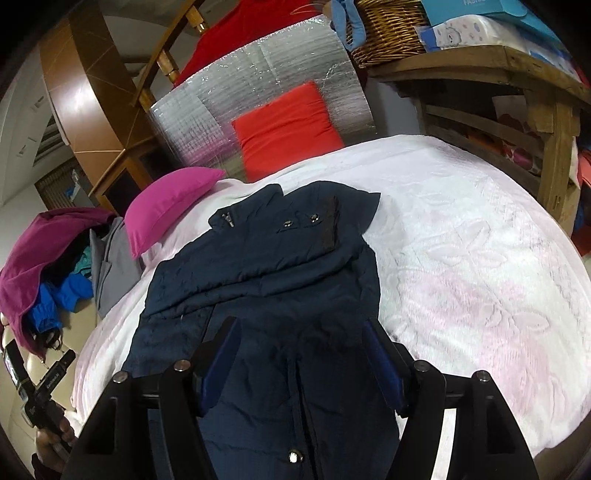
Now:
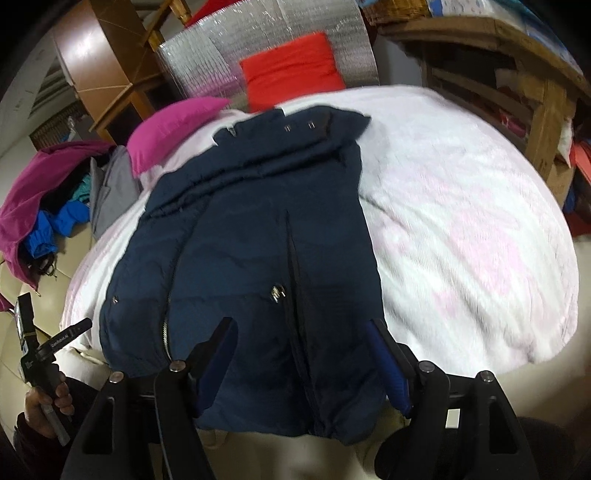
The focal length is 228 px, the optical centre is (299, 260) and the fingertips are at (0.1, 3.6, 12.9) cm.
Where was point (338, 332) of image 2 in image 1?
out of view
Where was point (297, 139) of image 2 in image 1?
[299, 246]
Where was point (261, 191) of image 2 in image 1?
[264, 319]
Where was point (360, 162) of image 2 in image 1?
[377, 279]
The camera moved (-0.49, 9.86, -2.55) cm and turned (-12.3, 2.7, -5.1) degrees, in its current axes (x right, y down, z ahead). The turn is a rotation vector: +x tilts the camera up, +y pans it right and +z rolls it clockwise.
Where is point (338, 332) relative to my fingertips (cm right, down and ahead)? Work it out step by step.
In image 1: out of view, so can't triangulate
Estimated depth ≈ 15.9 cm
Right of the camera ≈ 2.9 cm
Down from the camera ≈ 5.3 cm
Offset = (right, down, depth) - fingertips = (2.9, 5.3, 15.9) - (0.1, 3.6, 12.9) = (2.8, 1.7, 3.0) cm
Would closing now pinch that exact spot? no
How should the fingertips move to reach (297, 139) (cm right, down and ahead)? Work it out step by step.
In image 1: (299, 246)
Lens distortion: too large to triangulate
Estimated depth ≈ 29.2 cm
Right of the camera ≈ -0.4 cm
Down from the camera ≈ -17.3 cm
Offset = (right, down, depth) - fingertips = (-0.4, -17.3, 29.2) - (0.1, 3.6, 12.9) = (-0.5, -20.9, 16.3) cm
Would closing now pinch that exact spot? no
